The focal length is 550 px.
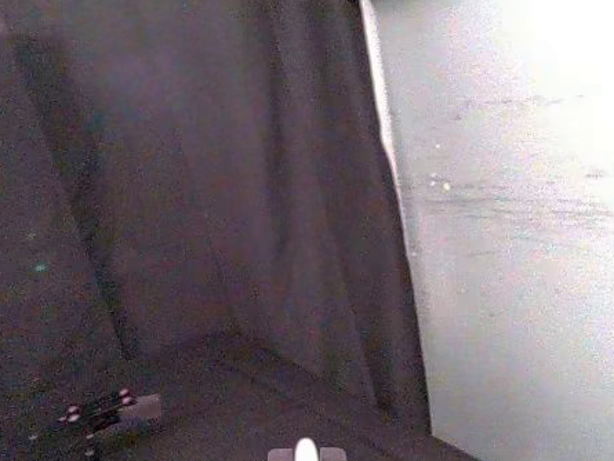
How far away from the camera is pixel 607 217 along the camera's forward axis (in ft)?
2.114

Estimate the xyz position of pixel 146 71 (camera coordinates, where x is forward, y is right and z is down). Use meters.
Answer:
(0.790, -0.234, -0.232)

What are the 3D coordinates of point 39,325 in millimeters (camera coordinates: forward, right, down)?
(770, -396, 140)

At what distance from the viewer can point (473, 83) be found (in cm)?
74.0

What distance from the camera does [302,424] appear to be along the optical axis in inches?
22.99

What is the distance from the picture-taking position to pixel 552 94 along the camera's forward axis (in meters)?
0.660

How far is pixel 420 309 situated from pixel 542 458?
28.7 cm

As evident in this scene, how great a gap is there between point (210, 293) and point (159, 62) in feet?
1.207

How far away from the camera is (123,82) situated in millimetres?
780

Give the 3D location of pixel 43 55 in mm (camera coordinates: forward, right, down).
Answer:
(729, -360, -238)

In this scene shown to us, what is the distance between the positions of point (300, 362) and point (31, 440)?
1.952ft

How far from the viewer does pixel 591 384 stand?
714mm

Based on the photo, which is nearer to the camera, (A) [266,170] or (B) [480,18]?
(B) [480,18]

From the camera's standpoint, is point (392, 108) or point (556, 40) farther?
point (392, 108)

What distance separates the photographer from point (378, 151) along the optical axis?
0.871 meters

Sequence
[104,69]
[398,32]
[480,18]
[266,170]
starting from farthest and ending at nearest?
[266,170] → [398,32] → [104,69] → [480,18]

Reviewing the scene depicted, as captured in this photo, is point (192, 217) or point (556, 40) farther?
point (192, 217)

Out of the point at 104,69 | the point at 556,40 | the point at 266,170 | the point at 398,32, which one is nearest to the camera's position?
the point at 556,40

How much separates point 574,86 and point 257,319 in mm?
573

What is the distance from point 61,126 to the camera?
75.3 centimetres

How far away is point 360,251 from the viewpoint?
0.901 metres

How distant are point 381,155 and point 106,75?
16.85 inches

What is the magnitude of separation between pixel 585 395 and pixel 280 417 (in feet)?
1.358
